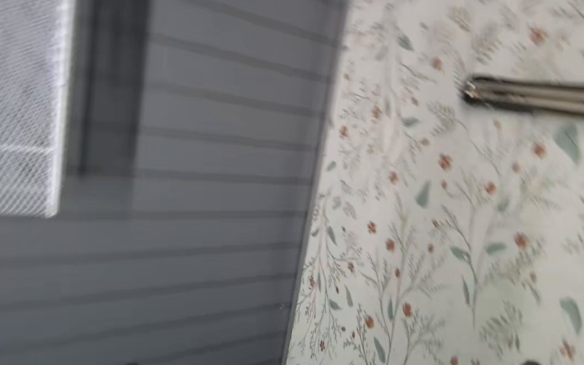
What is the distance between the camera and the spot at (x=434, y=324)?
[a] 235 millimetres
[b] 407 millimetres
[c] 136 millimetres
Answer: b
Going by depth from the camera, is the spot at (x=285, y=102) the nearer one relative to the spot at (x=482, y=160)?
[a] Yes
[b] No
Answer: b
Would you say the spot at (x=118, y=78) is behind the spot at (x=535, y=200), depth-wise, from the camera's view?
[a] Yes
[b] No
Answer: a
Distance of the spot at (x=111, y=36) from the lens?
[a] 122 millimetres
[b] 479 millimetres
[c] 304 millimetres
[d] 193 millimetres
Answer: b
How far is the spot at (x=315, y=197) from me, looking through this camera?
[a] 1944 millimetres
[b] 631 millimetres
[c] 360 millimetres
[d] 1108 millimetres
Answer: b
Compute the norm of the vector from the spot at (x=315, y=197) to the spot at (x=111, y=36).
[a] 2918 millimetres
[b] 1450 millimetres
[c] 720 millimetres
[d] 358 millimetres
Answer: d
